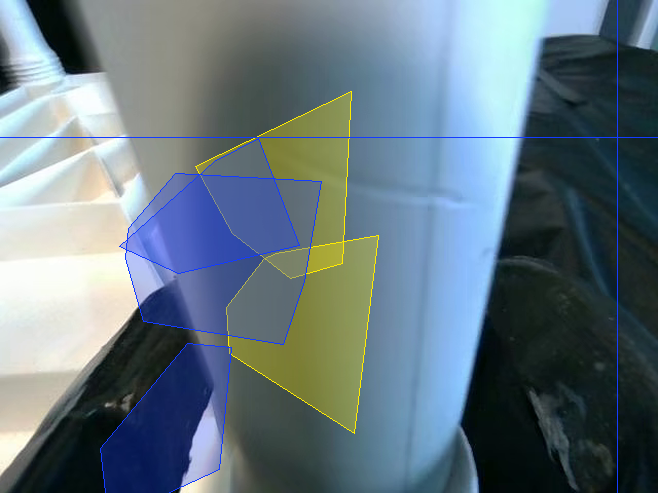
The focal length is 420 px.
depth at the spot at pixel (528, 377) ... 0.064 m
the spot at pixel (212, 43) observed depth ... 0.041 m
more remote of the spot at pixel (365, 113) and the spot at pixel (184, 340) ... The spot at pixel (184, 340)
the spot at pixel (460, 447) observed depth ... 0.070 m
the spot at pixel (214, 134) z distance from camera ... 0.046 m
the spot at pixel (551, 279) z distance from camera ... 0.069 m
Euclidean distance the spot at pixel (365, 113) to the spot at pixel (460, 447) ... 0.058 m
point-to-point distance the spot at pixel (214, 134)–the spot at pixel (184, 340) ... 0.037 m
